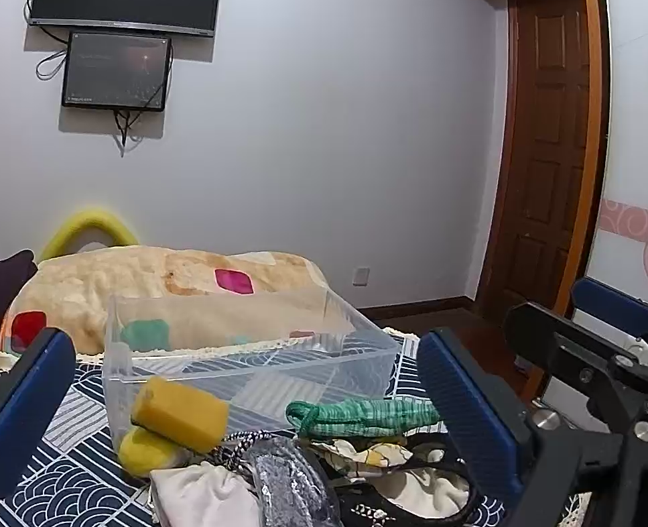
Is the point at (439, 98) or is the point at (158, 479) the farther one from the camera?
point at (439, 98)
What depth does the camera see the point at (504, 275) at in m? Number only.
2.31
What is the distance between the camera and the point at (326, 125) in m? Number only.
1.77
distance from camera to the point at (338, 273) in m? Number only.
2.06
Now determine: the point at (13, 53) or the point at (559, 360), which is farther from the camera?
point at (13, 53)
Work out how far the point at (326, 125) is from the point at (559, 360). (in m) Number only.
1.78
